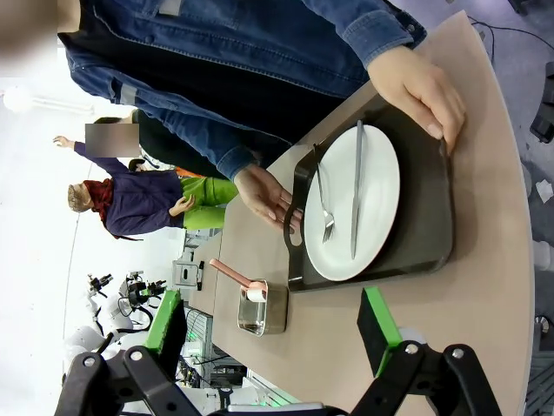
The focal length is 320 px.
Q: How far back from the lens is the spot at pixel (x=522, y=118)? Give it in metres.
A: Somewhere near 0.926 metres.
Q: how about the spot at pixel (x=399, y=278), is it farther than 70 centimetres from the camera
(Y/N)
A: N
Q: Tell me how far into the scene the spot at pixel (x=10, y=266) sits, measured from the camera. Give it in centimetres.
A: Estimated at 341.7 centimetres.
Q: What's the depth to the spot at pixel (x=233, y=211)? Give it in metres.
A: 1.242 metres or so.
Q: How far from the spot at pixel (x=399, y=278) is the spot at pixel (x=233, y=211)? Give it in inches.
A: The distance is about 36.2 inches.
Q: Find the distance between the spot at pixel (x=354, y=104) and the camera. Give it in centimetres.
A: Roughly 58.2 centimetres.
